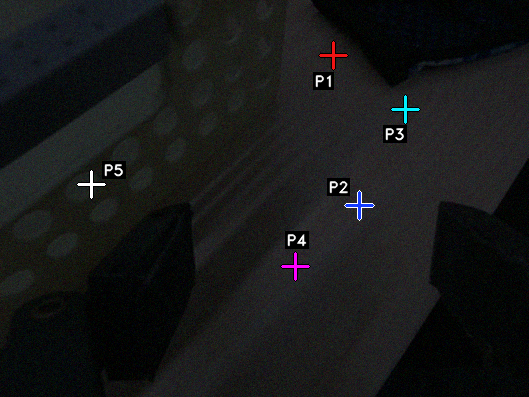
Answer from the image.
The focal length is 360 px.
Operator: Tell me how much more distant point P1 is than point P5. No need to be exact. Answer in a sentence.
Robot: How much farther point P1 is than point P5 from the camera: 8 cm.
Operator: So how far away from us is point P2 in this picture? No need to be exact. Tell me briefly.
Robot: The depth of point P2 is 14 cm.
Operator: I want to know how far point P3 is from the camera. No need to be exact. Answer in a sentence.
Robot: The distance between the lens and point P3 is 16 cm.
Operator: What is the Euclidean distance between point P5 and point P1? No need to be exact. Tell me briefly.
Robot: Point P5 and point P1 are 13 cm apart.
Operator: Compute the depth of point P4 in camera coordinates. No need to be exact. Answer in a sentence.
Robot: Judging by eye, point P4 is 13 cm from the camera.
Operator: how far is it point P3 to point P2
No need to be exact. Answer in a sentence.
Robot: Between point P3 and point P2, the distance is 6 cm.
